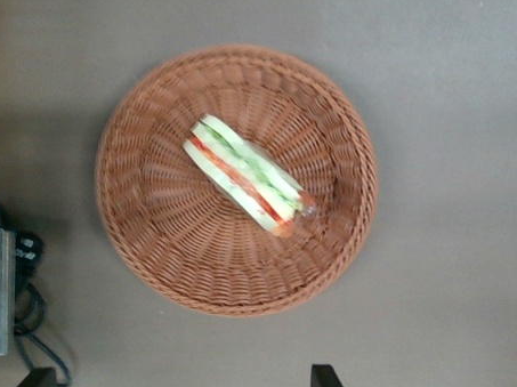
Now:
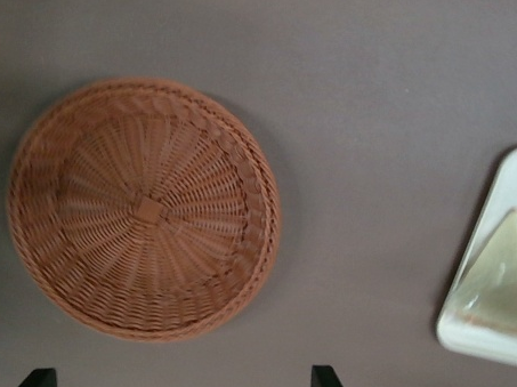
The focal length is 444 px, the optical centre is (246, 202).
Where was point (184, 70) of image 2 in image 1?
[245, 33]
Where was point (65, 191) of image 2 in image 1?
[148, 181]
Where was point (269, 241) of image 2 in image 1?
[368, 189]
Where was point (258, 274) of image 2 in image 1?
[361, 225]
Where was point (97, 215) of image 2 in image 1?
[184, 199]
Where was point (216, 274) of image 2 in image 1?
[312, 236]
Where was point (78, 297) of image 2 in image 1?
[182, 284]
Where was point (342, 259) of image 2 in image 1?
[439, 196]
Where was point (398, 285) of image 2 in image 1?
[501, 213]
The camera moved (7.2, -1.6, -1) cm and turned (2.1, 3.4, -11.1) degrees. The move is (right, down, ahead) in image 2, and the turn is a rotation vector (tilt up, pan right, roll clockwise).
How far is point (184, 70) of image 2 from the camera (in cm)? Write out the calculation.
Match in image 1: (245, 33)
Lens distortion: small
With the camera's turn undone = (245, 33) rotated by (-2.1, -3.4, 11.1) degrees = (250, 52)
Parallax in x = 250 - 184 = 66 px
Pixels from centre = 250 - 246 = 4 px
Depth = (focal length * move right - pixels from centre * move ahead) / parallax = (444 * 7.2 - 4 * (-1)) / 66 = (3196.8 - (-4)) / 66 = 3200.8 / 66 = 48.5 cm
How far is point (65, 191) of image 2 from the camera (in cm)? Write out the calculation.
Match in image 1: (148, 181)
Lens distortion: small
With the camera's turn undone = (148, 181) rotated by (-2.1, -3.4, 11.1) degrees = (125, 176)
Parallax in x = 125 - 65 = 60 px
Pixels from centre = 125 - 246 = -121 px
Depth = (focal length * move right - pixels from centre * move ahead) / parallax = (444 * 7.2 - (-121) * (-1)) / 60 = (3196.8 - 121) / 60 = 3075.8 / 60 = 51.3 cm
